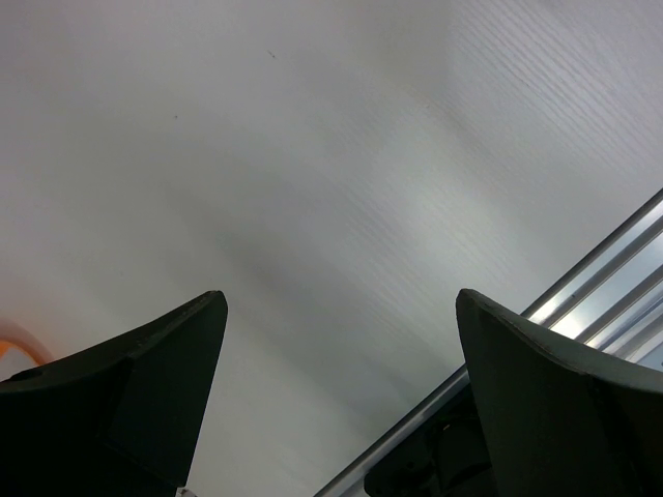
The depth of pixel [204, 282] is 33.2 centimetres.
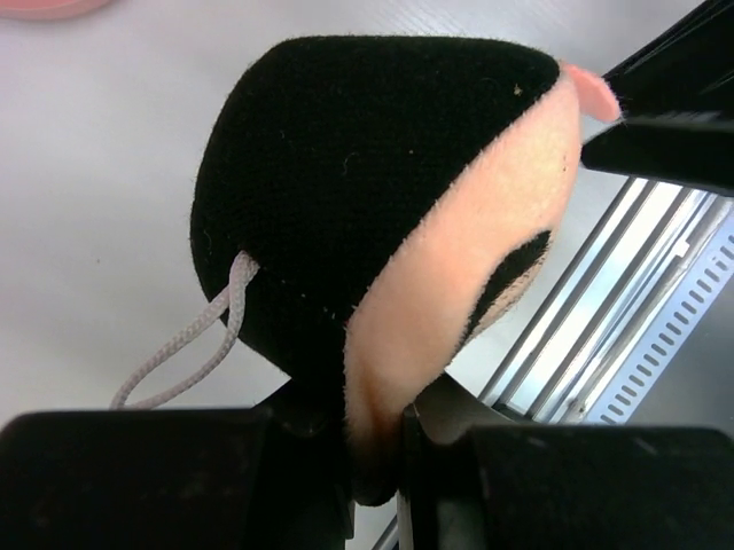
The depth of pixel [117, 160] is 29.5 centimetres.
